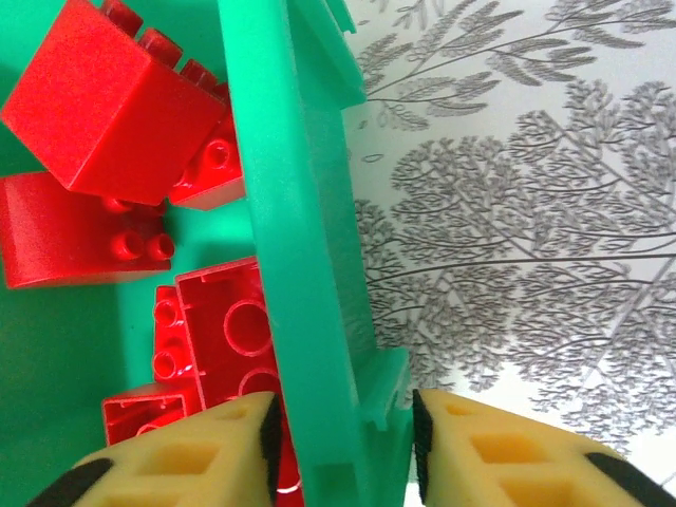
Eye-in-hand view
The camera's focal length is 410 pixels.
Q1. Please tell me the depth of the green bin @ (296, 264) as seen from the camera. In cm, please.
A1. 6.5 centimeters

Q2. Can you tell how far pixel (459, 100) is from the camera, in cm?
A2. 13.0 centimeters

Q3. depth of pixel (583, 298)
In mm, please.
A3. 120 millimeters

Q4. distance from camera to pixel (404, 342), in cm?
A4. 13.4 centimeters

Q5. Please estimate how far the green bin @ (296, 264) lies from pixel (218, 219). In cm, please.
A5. 9.1 centimeters

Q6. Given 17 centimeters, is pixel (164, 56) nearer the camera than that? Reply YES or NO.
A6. YES

